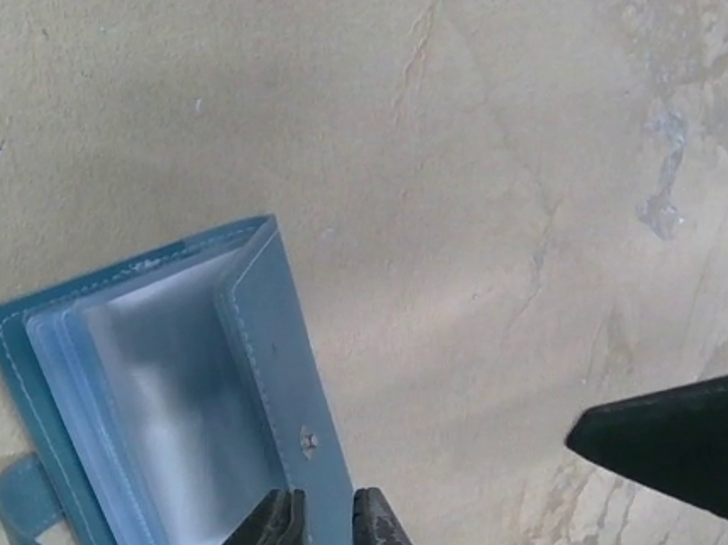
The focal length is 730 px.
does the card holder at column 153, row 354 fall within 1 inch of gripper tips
nope
